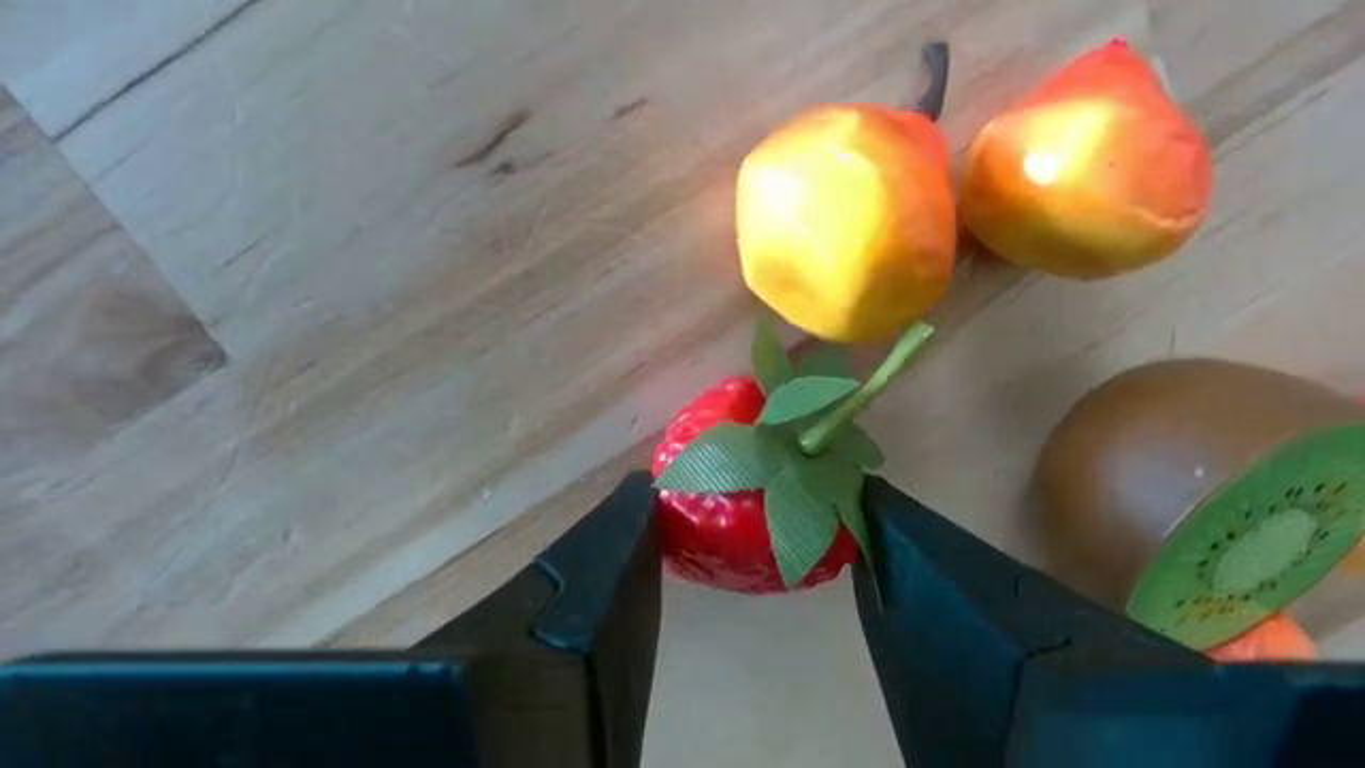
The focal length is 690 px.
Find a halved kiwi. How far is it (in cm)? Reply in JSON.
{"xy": [1201, 468], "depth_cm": 9.2}
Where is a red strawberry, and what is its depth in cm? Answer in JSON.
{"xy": [713, 523], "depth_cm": 9.3}
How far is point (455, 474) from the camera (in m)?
0.11
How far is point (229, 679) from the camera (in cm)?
3.4
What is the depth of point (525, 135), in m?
0.10
